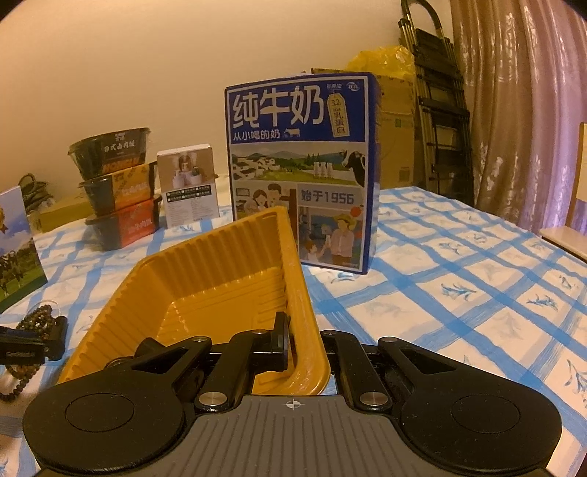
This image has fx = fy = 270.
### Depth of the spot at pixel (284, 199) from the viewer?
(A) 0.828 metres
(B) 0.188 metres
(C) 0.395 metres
(C)

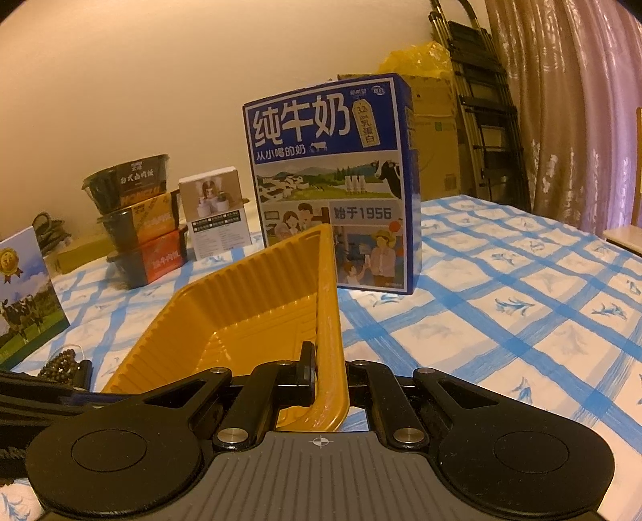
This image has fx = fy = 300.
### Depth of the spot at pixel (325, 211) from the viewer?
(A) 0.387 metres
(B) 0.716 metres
(A)

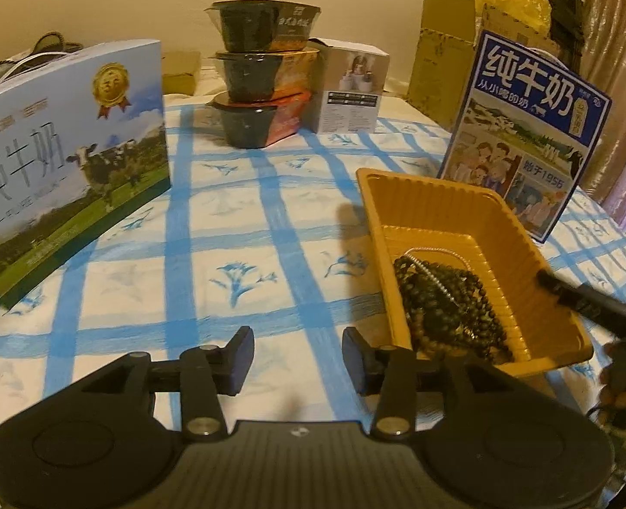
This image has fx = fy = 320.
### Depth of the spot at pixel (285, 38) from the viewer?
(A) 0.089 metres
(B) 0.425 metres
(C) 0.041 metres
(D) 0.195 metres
(B)

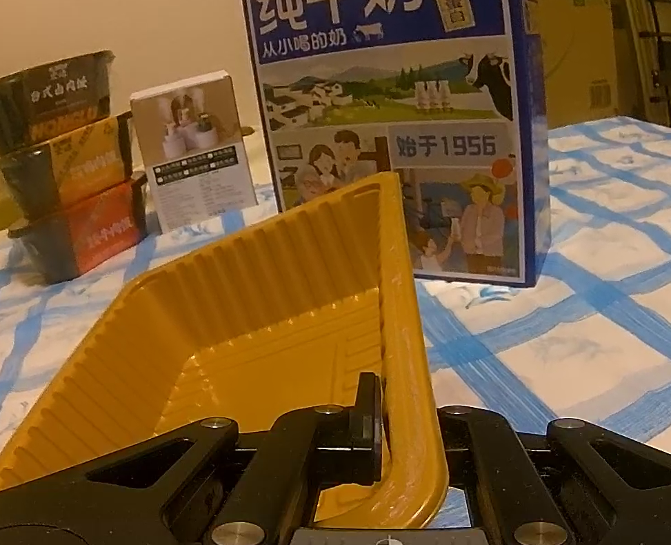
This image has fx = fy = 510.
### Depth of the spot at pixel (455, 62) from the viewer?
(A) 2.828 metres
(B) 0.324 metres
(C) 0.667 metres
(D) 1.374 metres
(B)

